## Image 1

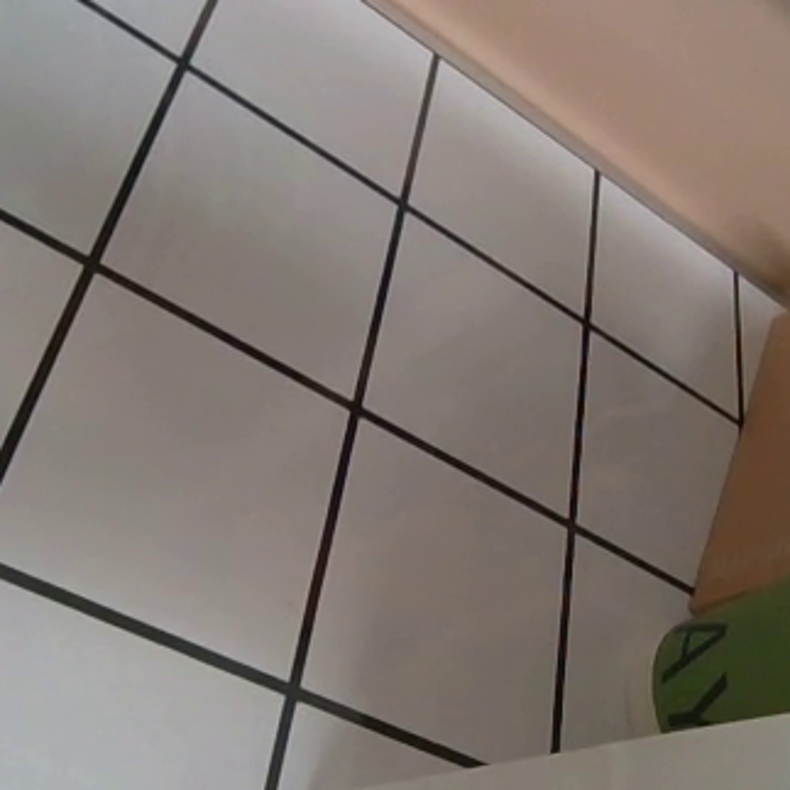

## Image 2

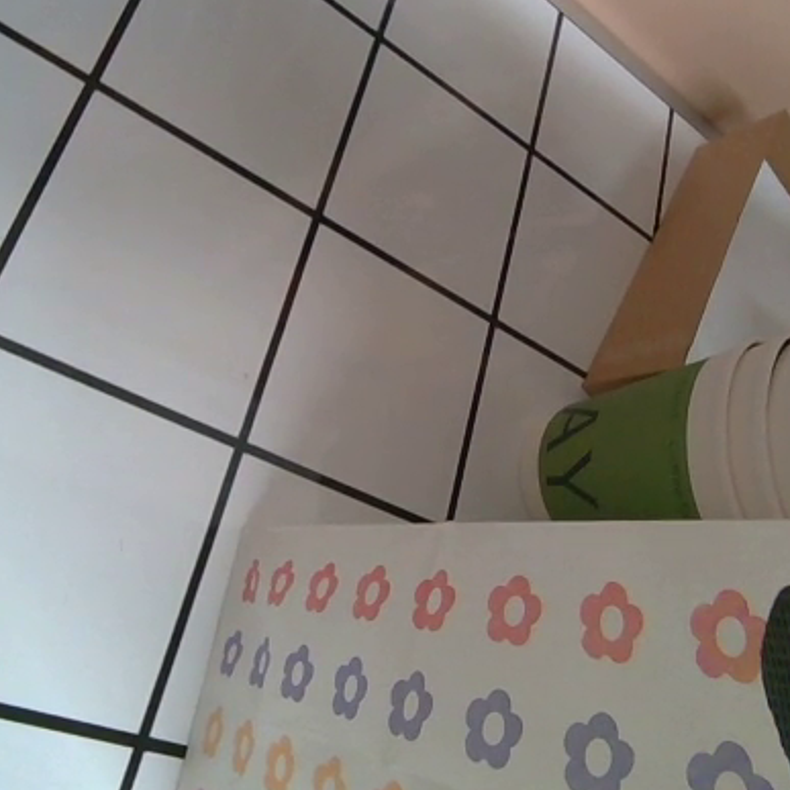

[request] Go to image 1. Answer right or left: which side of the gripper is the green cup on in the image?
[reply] Right.
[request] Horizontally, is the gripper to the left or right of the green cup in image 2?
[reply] Left.
